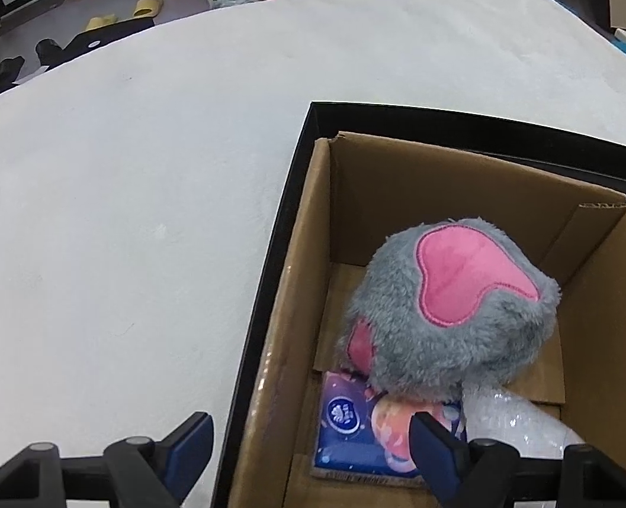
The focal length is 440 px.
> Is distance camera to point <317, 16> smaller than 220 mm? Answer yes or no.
no
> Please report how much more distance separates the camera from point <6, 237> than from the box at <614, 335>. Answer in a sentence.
Point <6, 237> is farther by 153 mm.
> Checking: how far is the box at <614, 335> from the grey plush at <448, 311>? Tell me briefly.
83 mm or so.
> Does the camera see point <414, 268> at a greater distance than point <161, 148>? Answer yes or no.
no
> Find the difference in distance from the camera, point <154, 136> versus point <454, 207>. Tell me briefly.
by 165 mm
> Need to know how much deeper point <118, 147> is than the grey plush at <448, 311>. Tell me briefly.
Roughly 203 mm farther from the camera.
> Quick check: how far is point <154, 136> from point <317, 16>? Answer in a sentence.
I get 256 mm.
